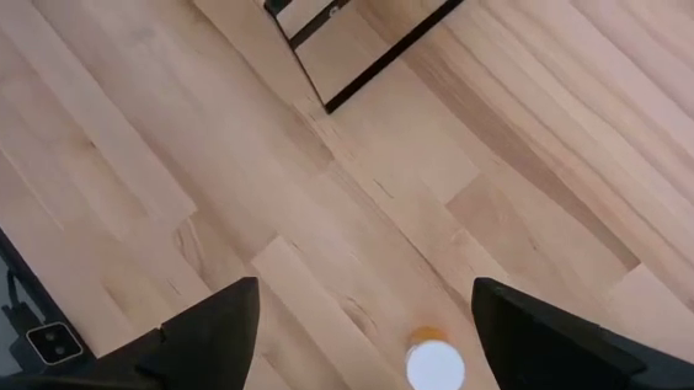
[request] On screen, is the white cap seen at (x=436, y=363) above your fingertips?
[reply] No.
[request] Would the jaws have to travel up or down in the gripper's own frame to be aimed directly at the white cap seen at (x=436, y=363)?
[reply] Move the gripper down.
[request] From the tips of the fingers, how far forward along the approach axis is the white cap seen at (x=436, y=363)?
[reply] The white cap seen at (x=436, y=363): 15.7 cm.
